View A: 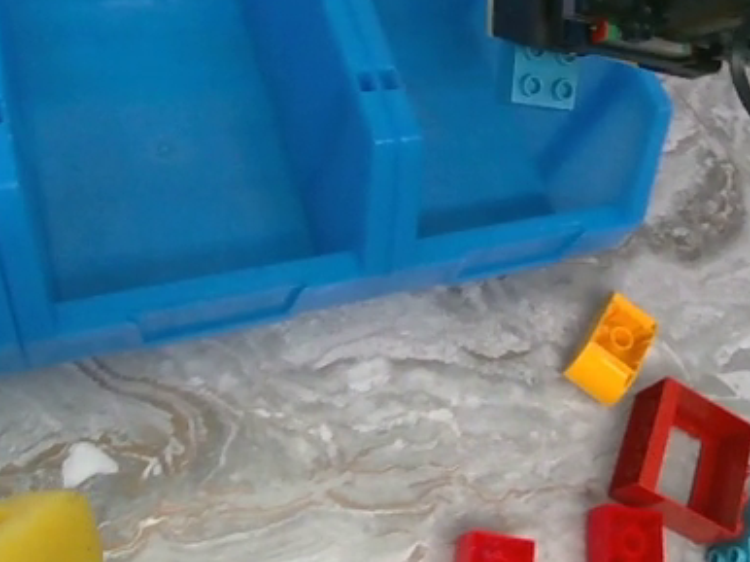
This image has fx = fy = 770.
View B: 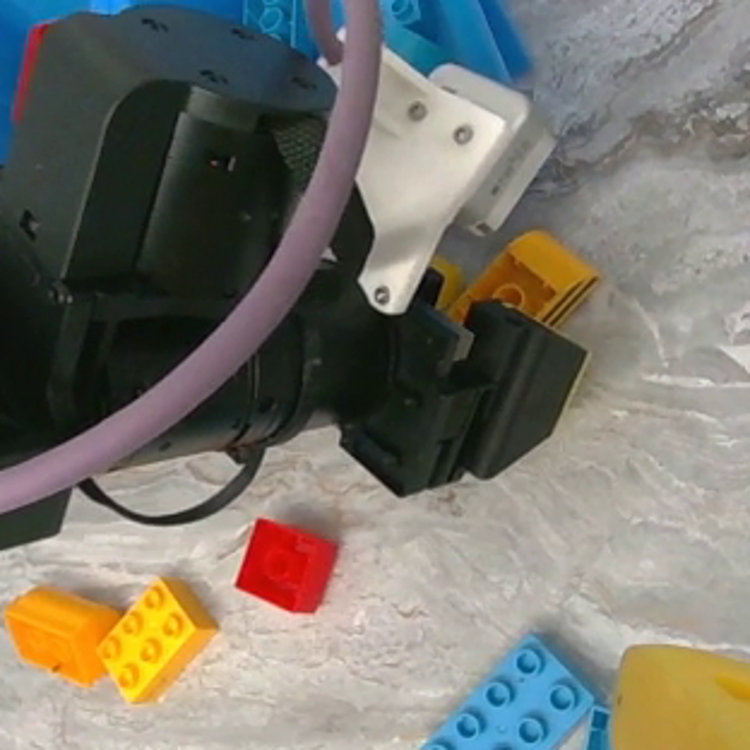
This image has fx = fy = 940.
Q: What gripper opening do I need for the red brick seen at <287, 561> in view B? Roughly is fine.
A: The red brick seen at <287, 561> in view B: about 4 cm.
